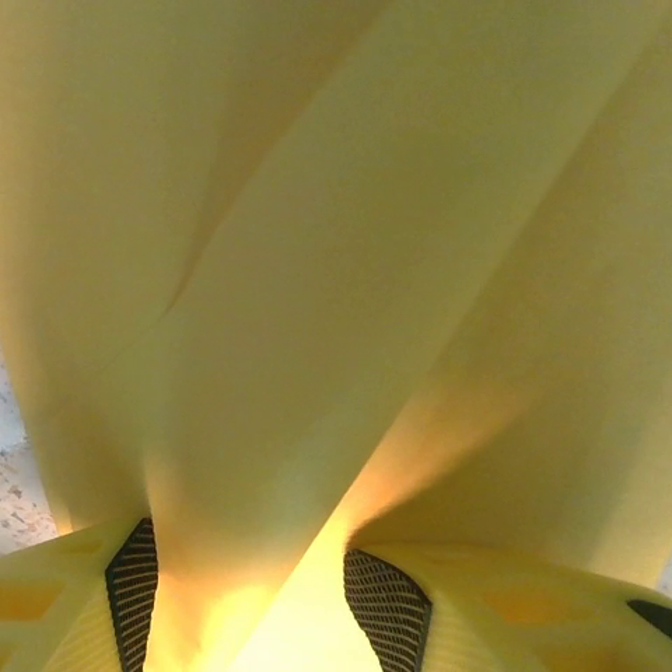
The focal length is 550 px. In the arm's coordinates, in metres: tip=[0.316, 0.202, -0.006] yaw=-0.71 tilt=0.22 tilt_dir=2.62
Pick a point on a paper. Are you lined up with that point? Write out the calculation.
Paper: pixel (300, 280)
Spot straight below the gripper: (267, 545)
Error right in the picture: about 0.004 m
Error up in the picture: about 0.050 m
Picture right, in the arm's axes = (cos(yaw), sin(yaw)) = (cos(-0.71), sin(-0.71)) = (0.758, -0.652)
Picture up, in the arm's axes = (-sin(yaw), cos(yaw)) = (0.652, 0.758)
Move = error right * picture right + error up * picture up = 0.004 * (0.758, -0.652) + 0.050 * (0.652, 0.758) = (0.036, 0.035) m
Goal = tip + move = (0.316, 0.202) + (0.036, 0.035) = (0.352, 0.237) m
Distance to move = sqrt(0.036^2 + 0.035^2) = 0.050 m
Lined up (within 0.02 m)? 0.050 >= 0.02, so no
